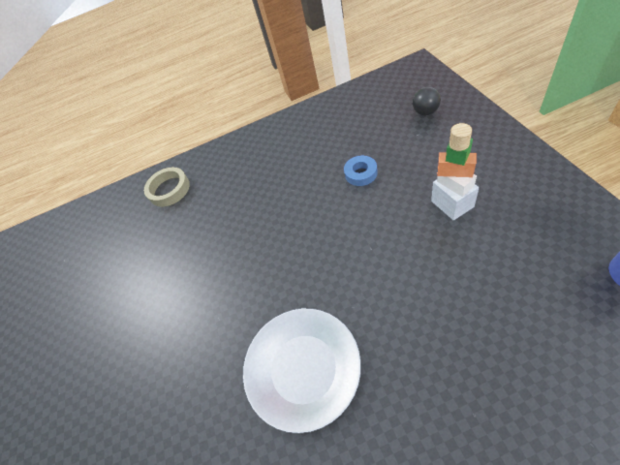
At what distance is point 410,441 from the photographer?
489 millimetres

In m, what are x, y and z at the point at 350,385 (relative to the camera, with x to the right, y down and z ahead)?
(0.057, 0.217, 0.526)

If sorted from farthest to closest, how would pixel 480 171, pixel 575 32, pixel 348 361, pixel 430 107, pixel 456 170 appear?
pixel 575 32 > pixel 430 107 > pixel 480 171 > pixel 456 170 > pixel 348 361

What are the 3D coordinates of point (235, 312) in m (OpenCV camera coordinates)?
(-0.130, 0.140, 0.650)

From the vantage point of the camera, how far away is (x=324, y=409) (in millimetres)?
521

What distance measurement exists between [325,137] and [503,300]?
510mm

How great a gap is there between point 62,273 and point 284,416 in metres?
0.582

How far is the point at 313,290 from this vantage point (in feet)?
2.110

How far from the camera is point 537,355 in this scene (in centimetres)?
51.5

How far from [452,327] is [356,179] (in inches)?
13.05

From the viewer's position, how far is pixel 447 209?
662 mm

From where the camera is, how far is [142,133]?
2.463 metres

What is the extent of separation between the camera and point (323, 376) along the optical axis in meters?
0.555

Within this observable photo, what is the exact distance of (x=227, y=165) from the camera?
87.5cm

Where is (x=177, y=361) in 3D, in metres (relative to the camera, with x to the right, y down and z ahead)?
(-0.221, 0.217, 0.620)

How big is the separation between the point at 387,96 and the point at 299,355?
2.106ft

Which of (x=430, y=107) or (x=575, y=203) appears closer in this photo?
(x=575, y=203)

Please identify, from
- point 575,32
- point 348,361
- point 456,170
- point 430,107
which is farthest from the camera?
point 575,32

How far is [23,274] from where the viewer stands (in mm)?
810

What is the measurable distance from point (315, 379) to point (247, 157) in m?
0.534

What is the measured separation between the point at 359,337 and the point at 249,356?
17.5 centimetres

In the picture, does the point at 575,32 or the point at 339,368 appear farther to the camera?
the point at 575,32

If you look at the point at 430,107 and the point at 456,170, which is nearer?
the point at 456,170
